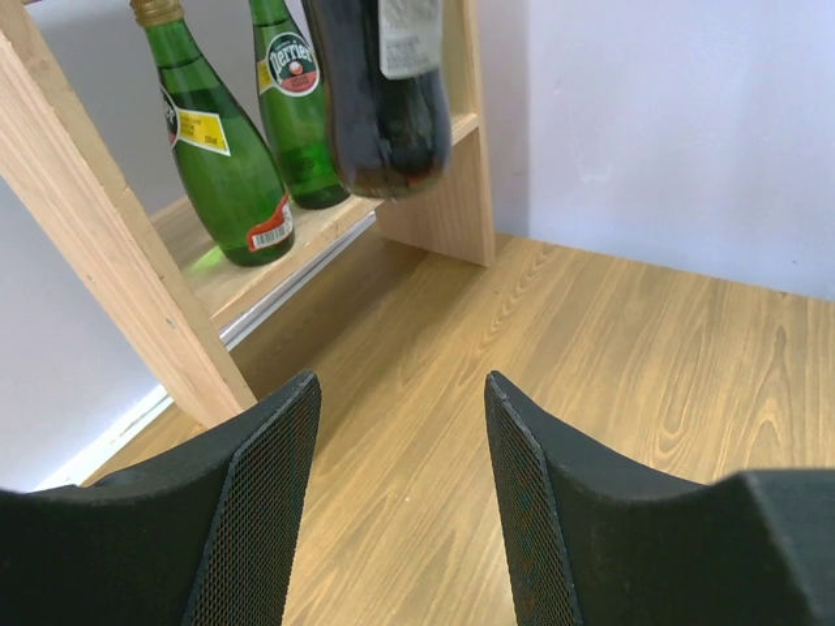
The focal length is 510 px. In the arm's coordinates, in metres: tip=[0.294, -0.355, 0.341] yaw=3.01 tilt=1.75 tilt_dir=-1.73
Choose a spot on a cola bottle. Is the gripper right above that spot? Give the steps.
Cola bottle: pixel (379, 46)
Going straight down, the gripper lands: below the image
Gap right in the image ≈ 0.000 m
Gap up in the image ≈ 0.131 m
Image right, in the arm's axes = (cos(yaw), sin(yaw)) = (cos(3.01), sin(3.01)) = (-0.991, 0.131)
Image up, in the arm's axes = (-sin(yaw), cos(yaw)) = (-0.131, -0.991)
Move = gap right × image right + gap up × image up = 0.000 × (-0.991, 0.131) + 0.131 × (-0.131, -0.991) = (-0.017, -0.130) m
Target = tip + move = (0.294, -0.355) + (-0.017, -0.130) = (0.277, -0.485) m
Distance to move = √((-0.017)² + (-0.130)²) = 0.131 m
Lined up (within 0.02 m)? 0.131 ≥ 0.02, so no
